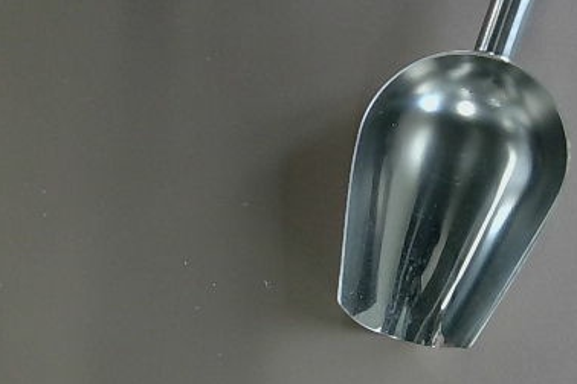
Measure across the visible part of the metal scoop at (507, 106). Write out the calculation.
Actual size ≈ 7.5 cm
Opposite edges: (416, 60), (565, 135)
Size in pixels = √((565 - 416)² + (135 - 60)²) = 167 px
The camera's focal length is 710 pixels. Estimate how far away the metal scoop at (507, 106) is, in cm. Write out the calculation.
Depth = focal length × actual size / size in pixels = 710 × 7.5 / 167 = 31.9 cm
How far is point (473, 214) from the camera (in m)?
0.337
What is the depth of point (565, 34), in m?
0.358
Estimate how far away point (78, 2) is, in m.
0.365
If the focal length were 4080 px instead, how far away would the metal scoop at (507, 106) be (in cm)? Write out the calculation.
Depth = focal length × actual size / size in pixels = 4080 × 7.5 / 167 = 183.2 cm
